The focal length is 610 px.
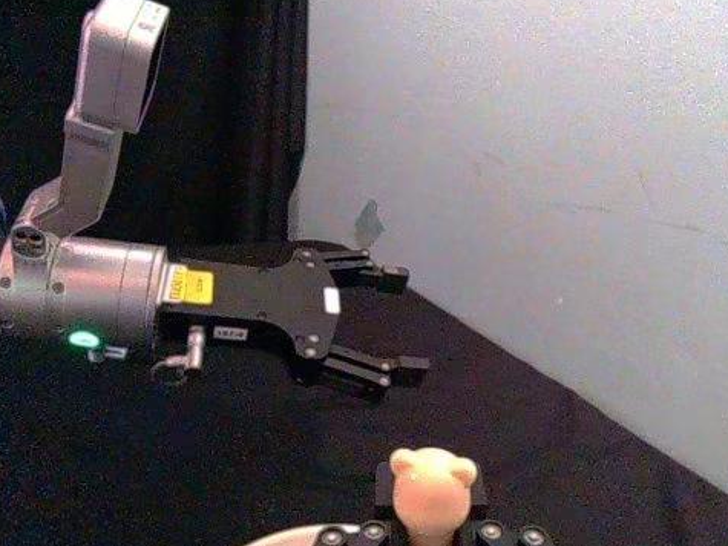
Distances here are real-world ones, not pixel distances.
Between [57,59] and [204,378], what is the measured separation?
1.729 feet

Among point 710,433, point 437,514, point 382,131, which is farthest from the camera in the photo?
point 382,131

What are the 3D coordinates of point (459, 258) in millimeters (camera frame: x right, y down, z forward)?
(108, -16, 678)

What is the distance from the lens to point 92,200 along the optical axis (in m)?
0.275

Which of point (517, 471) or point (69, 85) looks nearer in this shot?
point (517, 471)

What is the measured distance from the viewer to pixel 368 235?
831 mm

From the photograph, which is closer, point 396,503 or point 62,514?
point 396,503

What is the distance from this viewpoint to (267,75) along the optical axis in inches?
35.35

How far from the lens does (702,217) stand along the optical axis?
0.438 m

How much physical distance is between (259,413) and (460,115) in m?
0.381

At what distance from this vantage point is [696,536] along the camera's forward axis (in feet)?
1.259

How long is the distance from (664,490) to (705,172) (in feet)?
0.775

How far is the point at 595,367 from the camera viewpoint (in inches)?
21.00

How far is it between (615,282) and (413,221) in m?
0.291

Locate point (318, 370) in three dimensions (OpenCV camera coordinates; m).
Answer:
(-0.024, 0.052, 0.324)

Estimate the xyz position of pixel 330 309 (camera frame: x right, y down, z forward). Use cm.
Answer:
(-1.9, 2.1, 34.5)

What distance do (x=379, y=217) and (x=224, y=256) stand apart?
206 millimetres

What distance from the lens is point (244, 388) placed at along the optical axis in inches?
19.63

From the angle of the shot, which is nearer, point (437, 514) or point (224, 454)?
point (437, 514)

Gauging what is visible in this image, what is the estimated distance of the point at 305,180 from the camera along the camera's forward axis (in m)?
0.967

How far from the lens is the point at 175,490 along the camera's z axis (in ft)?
1.248

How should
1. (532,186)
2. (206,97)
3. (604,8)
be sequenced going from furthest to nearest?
(206,97) → (532,186) → (604,8)

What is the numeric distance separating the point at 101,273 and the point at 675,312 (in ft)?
1.345
